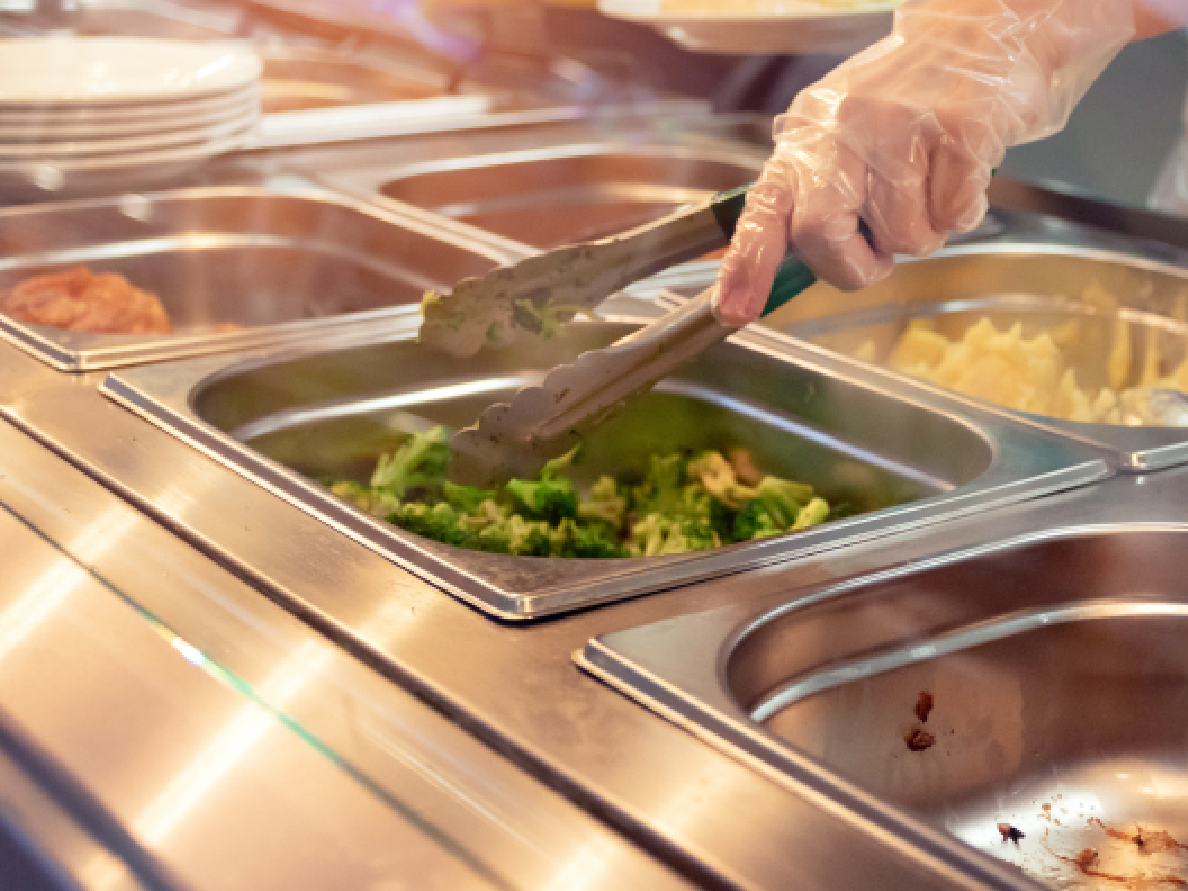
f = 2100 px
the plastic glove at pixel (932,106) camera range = 813 mm
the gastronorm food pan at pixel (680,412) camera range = 955 mm
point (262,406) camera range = 894 mm
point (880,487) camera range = 882 mm
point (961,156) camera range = 816 mm
